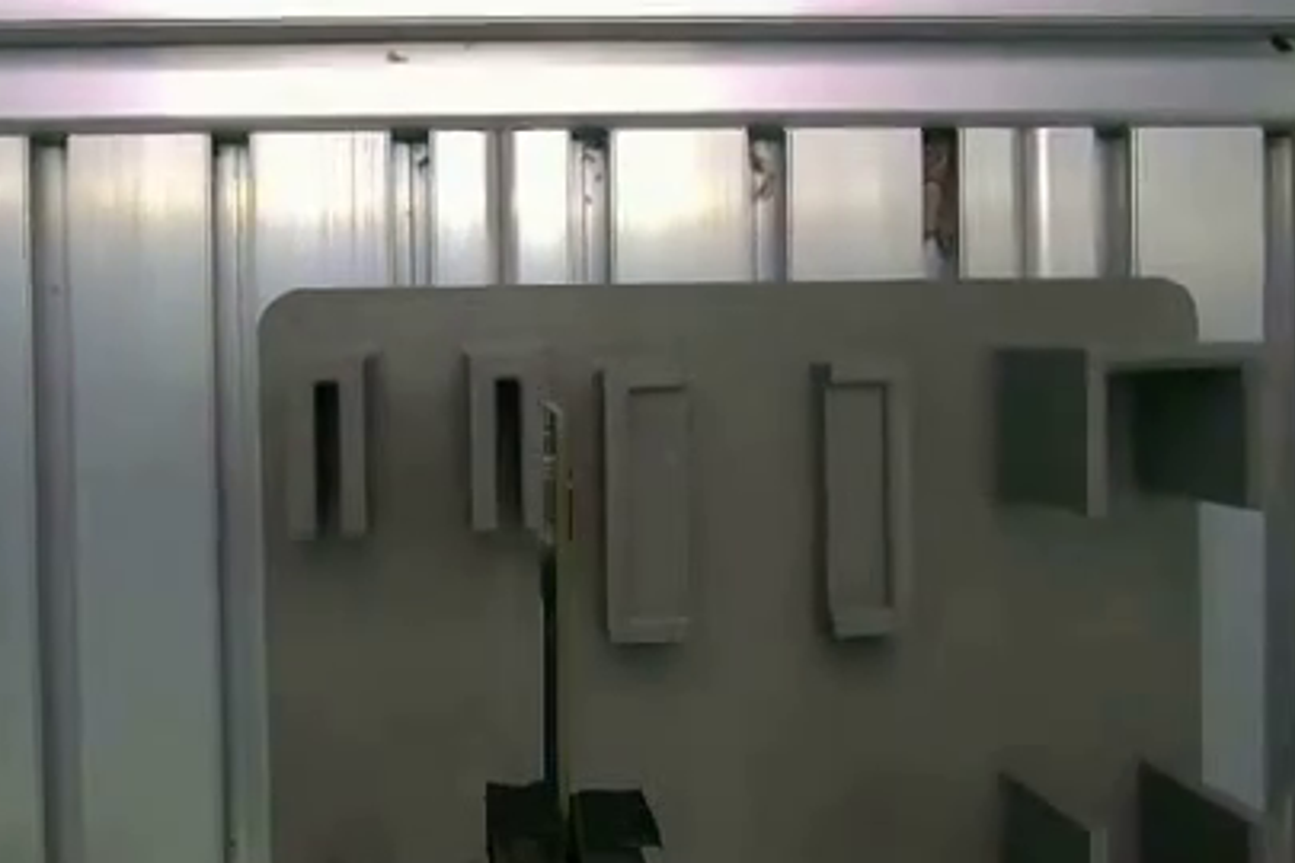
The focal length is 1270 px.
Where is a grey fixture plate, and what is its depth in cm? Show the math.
Pixel: (829, 647)
Opposite edges: (270, 648), (1198, 635)
Span in the image = √((1198 - 270)² + (648 - 635)²) = 928 px
Actual span ≈ 20.6 cm
Distance = focal length · actual span / span in the image = 1270 · 20.6 / 928 = 28.2 cm
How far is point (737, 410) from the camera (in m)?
0.276
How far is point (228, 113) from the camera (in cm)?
28.0
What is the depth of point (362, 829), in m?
0.275
